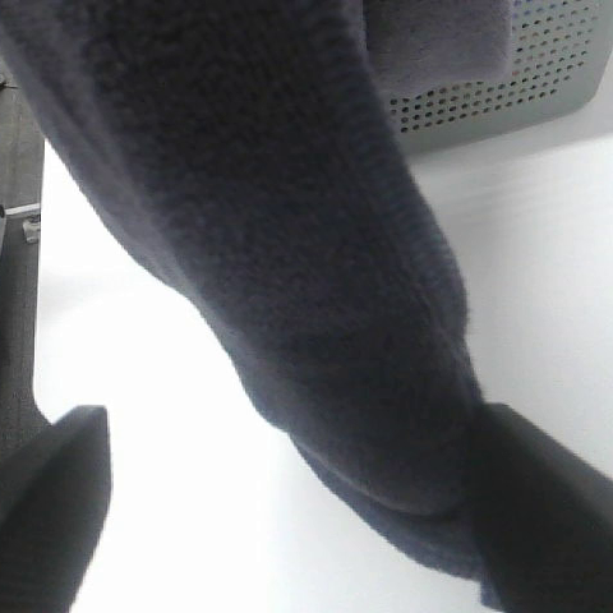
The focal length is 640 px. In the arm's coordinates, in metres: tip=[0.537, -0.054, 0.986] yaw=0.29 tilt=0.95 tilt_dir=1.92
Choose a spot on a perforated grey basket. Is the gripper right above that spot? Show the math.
Perforated grey basket: pixel (517, 78)
Where the gripper would land: below the picture
Offset right in the picture ≈ 0.165 m
Offset up in the picture ≈ 0.361 m
Picture right, in the arm's axes = (cos(yaw), sin(yaw)) = (cos(0.29), sin(0.29)) = (0.958, 0.286)
Picture up, in the arm's axes = (-sin(yaw), cos(yaw)) = (-0.286, 0.958)
Move = offset right * picture right + offset up * picture up = 0.165 * (0.958, 0.286) + 0.361 * (-0.286, 0.958) = (0.055, 0.393) m
Target = tip + move = (0.537, -0.054) + (0.055, 0.393) = (0.592, 0.339) m
Length of the move = sqrt(0.055^2 + 0.393^2) = 0.397 m
Lined up (within 0.02 m)? 0.397 >= 0.02, so no
